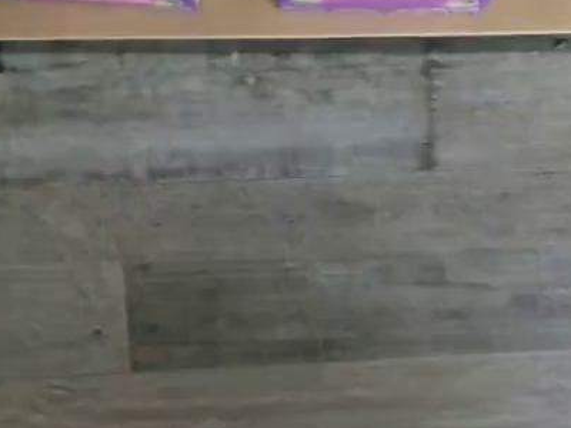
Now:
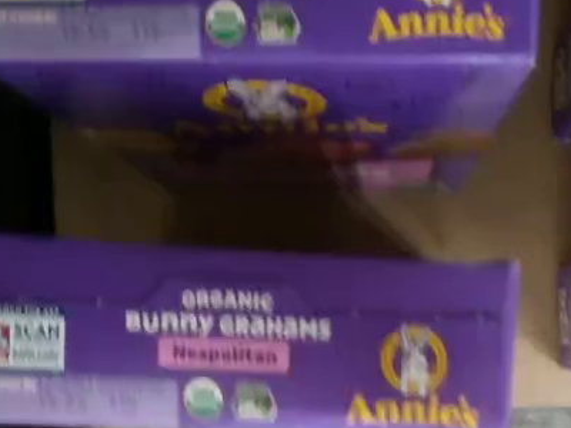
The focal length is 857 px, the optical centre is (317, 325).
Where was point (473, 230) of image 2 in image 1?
out of view
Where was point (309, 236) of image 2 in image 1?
out of view
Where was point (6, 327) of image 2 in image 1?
out of view
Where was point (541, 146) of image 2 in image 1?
out of view
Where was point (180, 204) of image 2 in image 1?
out of view
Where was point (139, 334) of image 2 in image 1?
out of view
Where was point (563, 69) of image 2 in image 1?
out of view
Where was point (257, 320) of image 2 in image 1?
out of view
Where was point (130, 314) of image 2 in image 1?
out of view
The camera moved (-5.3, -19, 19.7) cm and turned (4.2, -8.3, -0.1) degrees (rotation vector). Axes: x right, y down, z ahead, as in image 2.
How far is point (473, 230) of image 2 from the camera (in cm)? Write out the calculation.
Match in image 1: out of view, so can't triangulate
Estimated depth ≈ 40.1 cm
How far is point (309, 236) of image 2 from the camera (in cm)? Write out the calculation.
Match in image 1: out of view, so can't triangulate
Estimated depth ≈ 40.6 cm
